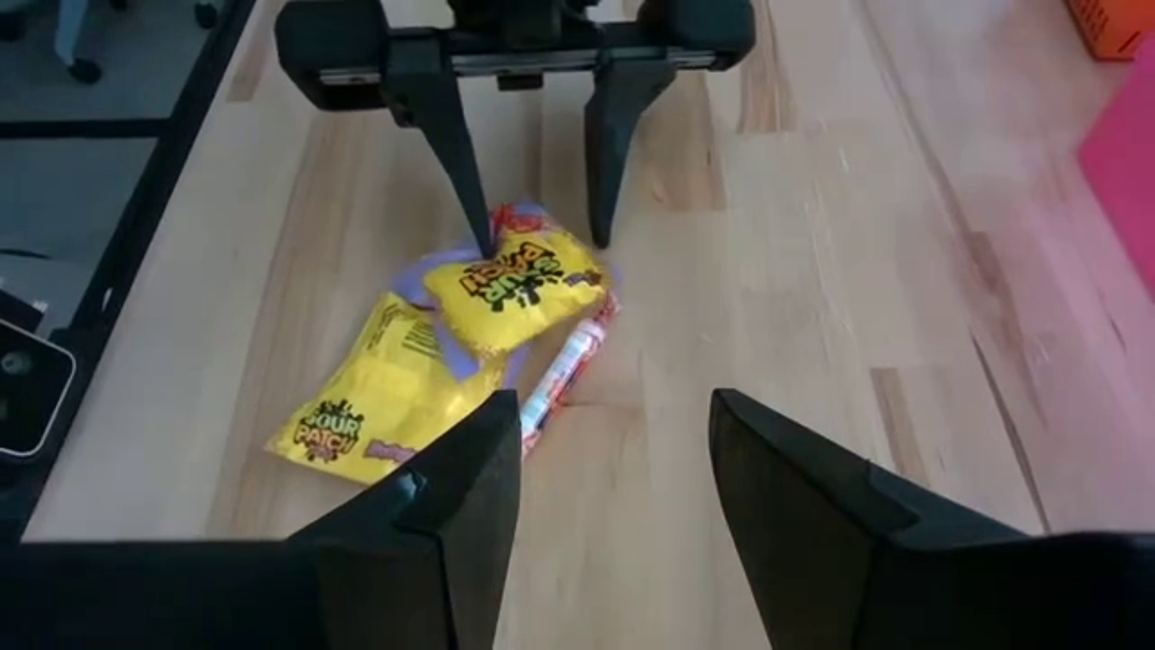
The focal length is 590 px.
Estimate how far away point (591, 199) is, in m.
0.255
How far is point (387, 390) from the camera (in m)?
0.216
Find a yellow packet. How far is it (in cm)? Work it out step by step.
Position in the image: (508, 297)
Edges: (442, 314), (576, 240)
Span in pixels = sqrt((576 - 442)^2 + (314 - 240)^2) = 153 px
Actual span: about 6.3 cm
Distance from the camera = focal length * actual span / span in pixels = 590 * 6.3 / 153 = 24.3 cm
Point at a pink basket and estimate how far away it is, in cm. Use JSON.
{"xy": [1116, 154], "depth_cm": 24.5}
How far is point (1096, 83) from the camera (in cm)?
29.4
